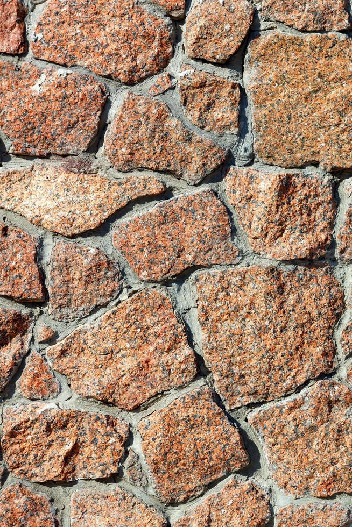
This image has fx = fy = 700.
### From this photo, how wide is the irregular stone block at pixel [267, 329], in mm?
It's about 265 mm across.

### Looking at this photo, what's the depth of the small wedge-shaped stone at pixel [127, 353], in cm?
Close to 120.5 cm.

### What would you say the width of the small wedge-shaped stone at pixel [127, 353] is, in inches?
Around 9.0 in, I'd say.

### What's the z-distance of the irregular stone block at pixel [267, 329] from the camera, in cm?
It's roughly 120.6 cm from the lens.

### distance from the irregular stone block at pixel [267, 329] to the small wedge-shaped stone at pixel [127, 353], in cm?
About 24.3 cm.

